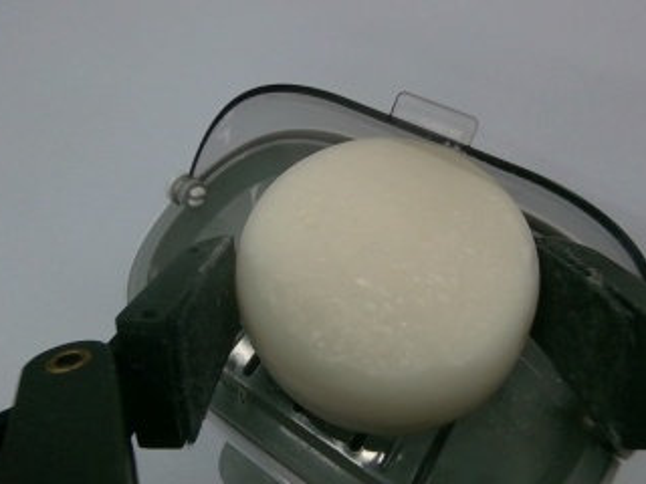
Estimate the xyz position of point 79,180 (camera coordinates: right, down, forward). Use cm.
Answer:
(-11.4, -2.9, 21.2)

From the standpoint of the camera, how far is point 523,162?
159 mm

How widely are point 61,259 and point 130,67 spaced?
106 millimetres

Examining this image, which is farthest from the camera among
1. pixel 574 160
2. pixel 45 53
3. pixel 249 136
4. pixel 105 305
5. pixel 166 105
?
pixel 45 53

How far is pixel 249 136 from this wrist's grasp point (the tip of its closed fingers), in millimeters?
55

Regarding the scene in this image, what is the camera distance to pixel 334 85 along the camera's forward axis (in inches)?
7.64

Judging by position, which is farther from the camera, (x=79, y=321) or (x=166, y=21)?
(x=166, y=21)

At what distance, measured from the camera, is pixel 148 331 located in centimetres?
6.6

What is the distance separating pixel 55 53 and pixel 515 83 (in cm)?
24.6

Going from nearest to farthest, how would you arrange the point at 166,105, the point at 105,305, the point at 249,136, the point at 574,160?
the point at 249,136 → the point at 574,160 → the point at 105,305 → the point at 166,105

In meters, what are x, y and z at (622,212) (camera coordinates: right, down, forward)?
(0.102, -0.010, 0.143)

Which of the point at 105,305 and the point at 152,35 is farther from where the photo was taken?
the point at 152,35

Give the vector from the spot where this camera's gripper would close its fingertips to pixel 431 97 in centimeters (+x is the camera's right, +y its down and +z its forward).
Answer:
(2.9, -6.6, 6.7)

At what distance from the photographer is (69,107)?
233mm

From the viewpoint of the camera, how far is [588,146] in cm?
15.4

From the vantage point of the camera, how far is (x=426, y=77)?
183 millimetres

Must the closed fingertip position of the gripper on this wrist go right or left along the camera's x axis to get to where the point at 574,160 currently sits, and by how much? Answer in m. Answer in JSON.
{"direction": "right", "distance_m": 0.076}

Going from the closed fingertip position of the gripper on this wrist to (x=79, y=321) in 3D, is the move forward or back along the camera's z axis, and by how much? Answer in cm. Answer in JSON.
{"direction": "forward", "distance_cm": 7.1}

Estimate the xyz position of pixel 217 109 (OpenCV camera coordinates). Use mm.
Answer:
(-49, -61, 206)

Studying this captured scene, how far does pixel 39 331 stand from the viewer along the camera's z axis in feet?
0.61

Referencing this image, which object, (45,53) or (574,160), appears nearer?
(574,160)

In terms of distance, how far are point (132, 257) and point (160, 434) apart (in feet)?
0.43

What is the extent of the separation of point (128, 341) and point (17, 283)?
0.553ft

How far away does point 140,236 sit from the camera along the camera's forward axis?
190 mm

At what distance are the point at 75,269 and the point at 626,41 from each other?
0.24 meters

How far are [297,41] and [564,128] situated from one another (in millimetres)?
126

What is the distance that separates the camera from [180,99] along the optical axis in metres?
0.21
